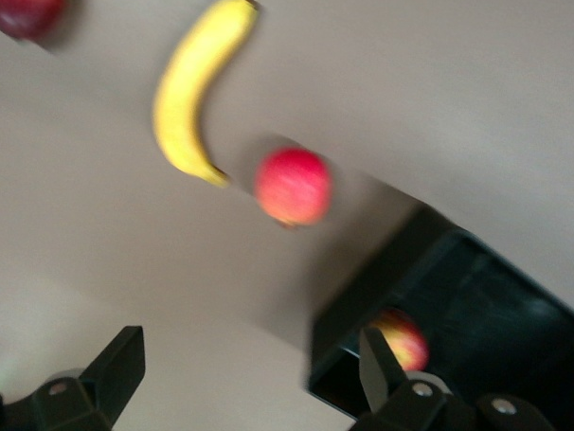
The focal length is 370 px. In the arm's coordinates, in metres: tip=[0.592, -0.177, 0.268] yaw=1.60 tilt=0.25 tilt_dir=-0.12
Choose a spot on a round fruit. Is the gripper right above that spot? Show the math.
Round fruit: pixel (294, 187)
Spot straight below the gripper: (271, 202)
Gap right in the image ≈ 0.021 m
Gap up in the image ≈ 0.016 m
Image right, in the arm's axes = (cos(yaw), sin(yaw)) = (cos(1.60), sin(1.60)) = (-0.029, 1.000)
Image up, in the arm's axes = (-sin(yaw), cos(yaw)) = (-1.000, -0.029)
Move = gap right · image right + gap up · image up = 0.021 · (-0.029, 1.000) + 0.016 · (-1.000, -0.029) = (-0.017, 0.021) m
New position = tip + move = (0.592, -0.177) + (-0.017, 0.021) = (0.575, -0.156) m
Distance to move = √((-0.017)² + 0.021²) = 0.027 m
Lined up (within 0.02 m)? 0.027 ≥ 0.02, so no
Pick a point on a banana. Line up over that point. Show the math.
Banana: pixel (191, 91)
Spot straight below the gripper: (271, 202)
Gap right in the image ≈ -0.078 m
Gap up in the image ≈ 0.104 m
Image right, in the arm's axes = (cos(yaw), sin(yaw)) = (cos(1.60), sin(1.60)) = (-0.029, 1.000)
Image up, in the arm's axes = (-sin(yaw), cos(yaw)) = (-1.000, -0.029)
Move = gap right · image right + gap up · image up = -0.078 · (-0.029, 1.000) + 0.104 · (-1.000, -0.029) = (-0.102, -0.081) m
New position = tip + move = (0.592, -0.177) + (-0.102, -0.081) = (0.490, -0.258) m
Distance to move = √((-0.102)² + (-0.081)²) = 0.130 m
Lined up to begin with (within 0.02 m)? 0.130 ≥ 0.02, so no
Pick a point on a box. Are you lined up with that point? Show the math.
Box: pixel (499, 297)
Spot straight below the gripper: (271, 202)
Gap right in the image ≈ 0.280 m
Gap up in the image ≈ -0.148 m
Image right, in the arm's axes = (cos(yaw), sin(yaw)) = (cos(1.60), sin(1.60)) = (-0.029, 1.000)
Image up, in the arm's axes = (-sin(yaw), cos(yaw)) = (-1.000, -0.029)
Move = gap right · image right + gap up · image up = 0.280 · (-0.029, 1.000) + (-0.148) · (-1.000, -0.029) = (0.140, 0.284) m
New position = tip + move = (0.592, -0.177) + (0.140, 0.284) = (0.732, 0.107) m
Distance to move = √(0.140² + 0.284²) = 0.317 m
Lined up (within 0.02 m)? 0.317 ≥ 0.02, so no
